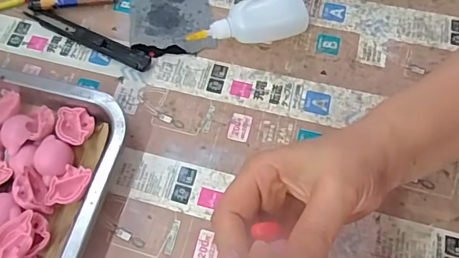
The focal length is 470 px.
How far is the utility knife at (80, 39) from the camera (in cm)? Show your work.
Edges: (27, 10), (150, 67)
Actual size across the line of sight ≈ 12.3 cm
Size in pixels = √((150 − 27)² + (67 − 10)²) = 136 px
Depth = focal length × actual size ÷ size in pixels = 470 × 12.3 ÷ 136 = 42.5 cm
